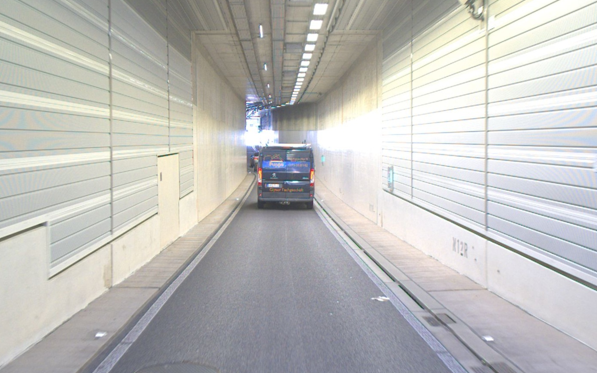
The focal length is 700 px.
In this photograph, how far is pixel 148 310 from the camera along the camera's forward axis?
25.6 ft

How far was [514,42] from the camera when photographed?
802 cm

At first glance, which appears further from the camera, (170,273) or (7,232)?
(170,273)

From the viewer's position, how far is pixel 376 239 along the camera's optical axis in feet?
51.0

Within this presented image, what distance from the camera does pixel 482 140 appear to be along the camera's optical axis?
930 cm

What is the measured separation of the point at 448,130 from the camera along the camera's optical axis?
1113cm

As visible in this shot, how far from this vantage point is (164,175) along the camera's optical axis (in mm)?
13137

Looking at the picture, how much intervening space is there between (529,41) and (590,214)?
7.52ft

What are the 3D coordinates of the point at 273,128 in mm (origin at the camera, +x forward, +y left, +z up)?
(73225, 2591, 5879)

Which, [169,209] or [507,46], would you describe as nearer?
[507,46]

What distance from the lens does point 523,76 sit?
779 centimetres

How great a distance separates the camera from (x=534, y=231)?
24.6ft

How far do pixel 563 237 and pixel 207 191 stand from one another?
15249mm

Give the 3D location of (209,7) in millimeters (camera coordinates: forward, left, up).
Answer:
(14746, 1903, 3643)

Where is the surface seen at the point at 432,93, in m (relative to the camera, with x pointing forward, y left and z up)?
(12.14, -2.34, 1.55)

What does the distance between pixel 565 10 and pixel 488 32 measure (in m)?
2.40

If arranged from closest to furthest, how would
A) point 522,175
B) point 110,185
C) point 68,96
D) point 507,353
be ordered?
1. point 507,353
2. point 68,96
3. point 522,175
4. point 110,185

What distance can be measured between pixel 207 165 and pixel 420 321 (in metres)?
14.5

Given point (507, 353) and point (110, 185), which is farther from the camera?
point (110, 185)

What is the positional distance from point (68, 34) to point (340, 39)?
43.0 feet

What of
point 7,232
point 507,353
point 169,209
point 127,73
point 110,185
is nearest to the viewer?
point 7,232

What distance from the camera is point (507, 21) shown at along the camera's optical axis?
825cm

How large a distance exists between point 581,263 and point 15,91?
16.8ft
